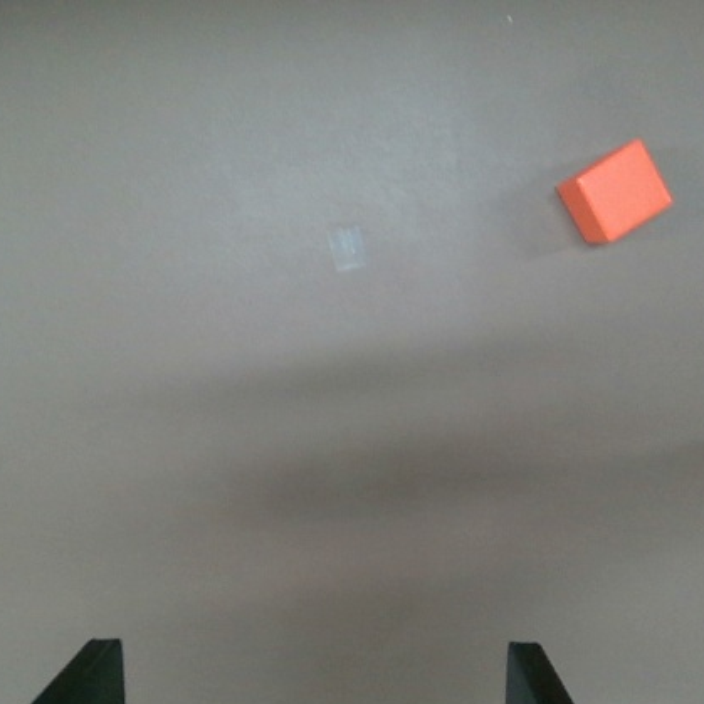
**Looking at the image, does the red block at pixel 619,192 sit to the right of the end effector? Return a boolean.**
true

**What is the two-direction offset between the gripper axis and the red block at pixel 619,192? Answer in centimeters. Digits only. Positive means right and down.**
(18.5, -18.4)

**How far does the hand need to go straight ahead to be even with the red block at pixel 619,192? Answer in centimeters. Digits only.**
28.9

